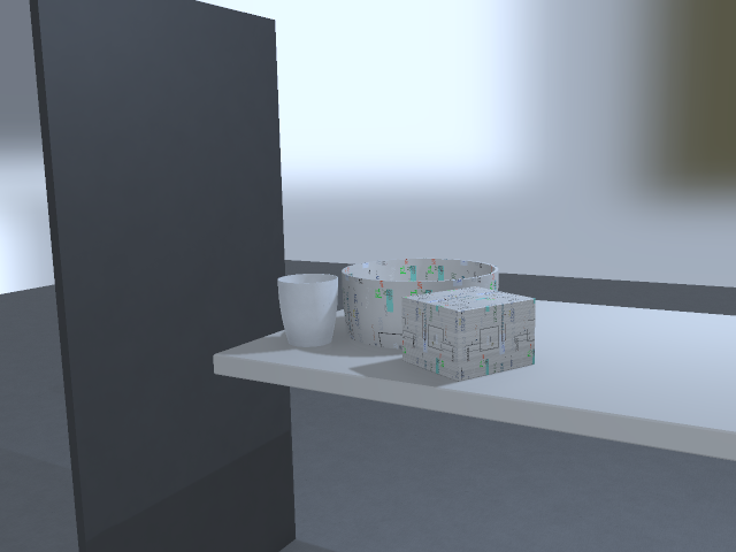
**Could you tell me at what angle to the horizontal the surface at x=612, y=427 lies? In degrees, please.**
90 degrees

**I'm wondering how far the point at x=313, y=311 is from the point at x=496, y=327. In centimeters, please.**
28 cm

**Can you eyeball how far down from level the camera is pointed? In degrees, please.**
9 degrees

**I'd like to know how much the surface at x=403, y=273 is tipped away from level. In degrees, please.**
89 degrees

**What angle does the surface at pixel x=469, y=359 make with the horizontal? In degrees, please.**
90 degrees

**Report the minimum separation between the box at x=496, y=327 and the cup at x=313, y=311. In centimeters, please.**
14 cm

